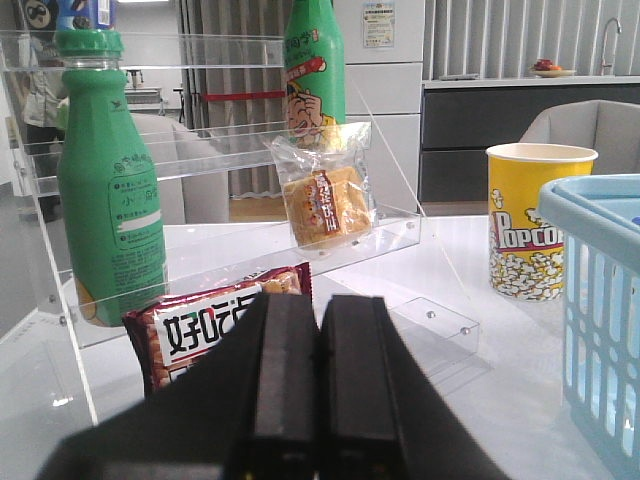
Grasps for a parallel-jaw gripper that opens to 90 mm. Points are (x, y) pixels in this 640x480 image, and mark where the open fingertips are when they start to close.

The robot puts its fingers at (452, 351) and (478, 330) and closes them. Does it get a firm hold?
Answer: Yes

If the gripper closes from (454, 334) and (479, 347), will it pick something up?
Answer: No

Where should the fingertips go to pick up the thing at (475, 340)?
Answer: [[460, 352], [482, 334]]

